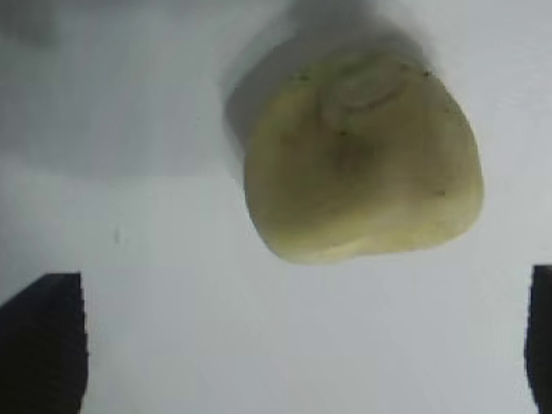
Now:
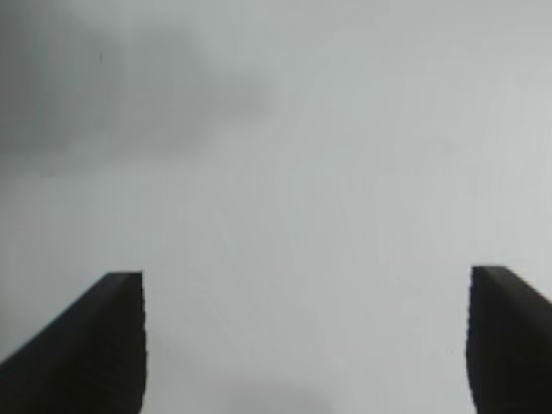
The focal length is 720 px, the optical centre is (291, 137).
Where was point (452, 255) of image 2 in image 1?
out of view
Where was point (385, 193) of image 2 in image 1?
out of view
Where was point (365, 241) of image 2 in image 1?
out of view
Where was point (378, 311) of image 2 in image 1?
out of view
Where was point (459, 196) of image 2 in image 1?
out of view
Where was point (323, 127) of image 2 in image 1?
out of view
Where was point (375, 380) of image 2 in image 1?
out of view
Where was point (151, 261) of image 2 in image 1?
out of view
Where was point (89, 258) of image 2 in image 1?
out of view
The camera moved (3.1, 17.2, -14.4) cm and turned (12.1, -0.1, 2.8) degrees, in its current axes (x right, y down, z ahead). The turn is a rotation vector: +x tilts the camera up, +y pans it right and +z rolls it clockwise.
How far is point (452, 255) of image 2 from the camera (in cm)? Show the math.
Match in image 1: out of view, so can't triangulate
Estimated depth ≈ 34.8 cm
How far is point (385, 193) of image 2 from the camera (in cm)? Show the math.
Match in image 1: out of view, so can't triangulate
Estimated depth ≈ 34.9 cm
